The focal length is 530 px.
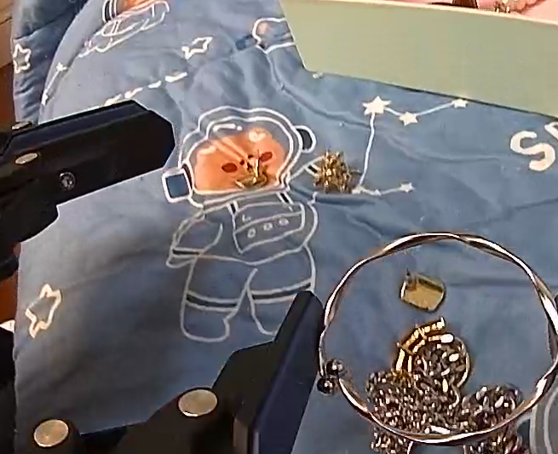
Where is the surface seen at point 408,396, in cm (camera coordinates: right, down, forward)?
(3.8, 5.4, 15.4)

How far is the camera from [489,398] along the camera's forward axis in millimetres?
145

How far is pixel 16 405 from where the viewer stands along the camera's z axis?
210mm

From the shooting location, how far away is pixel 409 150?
215 mm

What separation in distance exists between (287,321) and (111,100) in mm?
254

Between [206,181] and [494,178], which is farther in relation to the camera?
[206,181]

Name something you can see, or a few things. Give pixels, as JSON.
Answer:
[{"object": "thin silver bangle", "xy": [441, 337]}]

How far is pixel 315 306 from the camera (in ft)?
0.394

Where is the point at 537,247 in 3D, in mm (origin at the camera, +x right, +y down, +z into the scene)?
(89, 9, 166)

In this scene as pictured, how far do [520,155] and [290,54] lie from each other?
15.3 centimetres

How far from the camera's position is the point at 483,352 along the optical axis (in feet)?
0.503

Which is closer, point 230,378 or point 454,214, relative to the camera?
point 230,378

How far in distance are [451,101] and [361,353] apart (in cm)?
12.7

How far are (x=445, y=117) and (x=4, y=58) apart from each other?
2634 millimetres

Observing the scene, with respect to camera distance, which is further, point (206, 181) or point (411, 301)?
point (206, 181)

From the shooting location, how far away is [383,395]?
15.7 cm

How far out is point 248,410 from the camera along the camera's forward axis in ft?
0.274

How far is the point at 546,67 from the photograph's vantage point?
0.593ft
